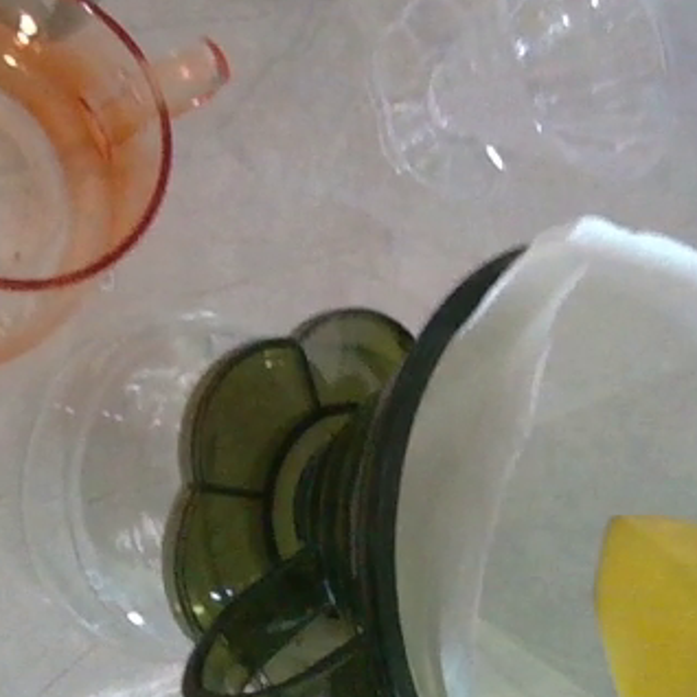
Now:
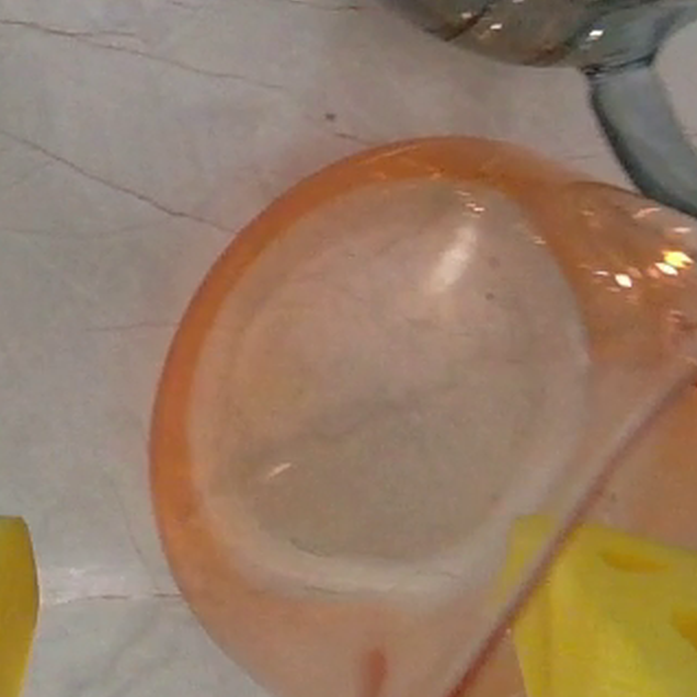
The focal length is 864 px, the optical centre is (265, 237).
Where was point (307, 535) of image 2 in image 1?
out of view
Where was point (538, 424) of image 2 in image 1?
[41, 212]
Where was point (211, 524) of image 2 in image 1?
out of view
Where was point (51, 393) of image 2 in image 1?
out of view
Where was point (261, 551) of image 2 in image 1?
out of view
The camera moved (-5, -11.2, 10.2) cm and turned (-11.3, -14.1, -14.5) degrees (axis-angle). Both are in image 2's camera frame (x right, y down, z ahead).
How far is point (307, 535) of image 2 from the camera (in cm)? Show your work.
In image 1: out of view, so can't triangulate
Depth by eye ~ 16.5 cm
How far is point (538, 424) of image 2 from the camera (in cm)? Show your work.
In image 1: (41, 212)
Lens distortion: small
With the camera's turn undone = (41, 212) rotated by (11.3, 14.1, 14.5) degrees = (288, 14)
Disparity in y = 14 - 424 = -410 px
Pixels from centre = 14 - 237 = -223 px
Depth = (focal length * move down - pixels from centre * move ahead) / disparity = (864 * (-11.2) - (-223) * 10.2) / (-410) = (-9676.8 - (-2274.6)) / (-410) = -7402.2 / (-410) = 18.1 cm
